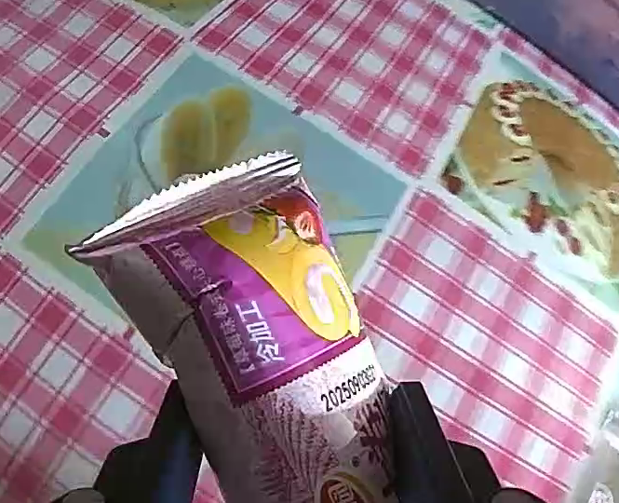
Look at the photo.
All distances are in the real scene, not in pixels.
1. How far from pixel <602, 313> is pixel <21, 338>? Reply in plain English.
Roughly 25.3 centimetres in a straight line.
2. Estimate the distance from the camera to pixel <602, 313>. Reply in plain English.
Close to 25.0 centimetres.
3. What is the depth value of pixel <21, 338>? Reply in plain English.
18.3 centimetres from the camera.
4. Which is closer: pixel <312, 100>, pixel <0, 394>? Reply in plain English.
Closer: pixel <0, 394>
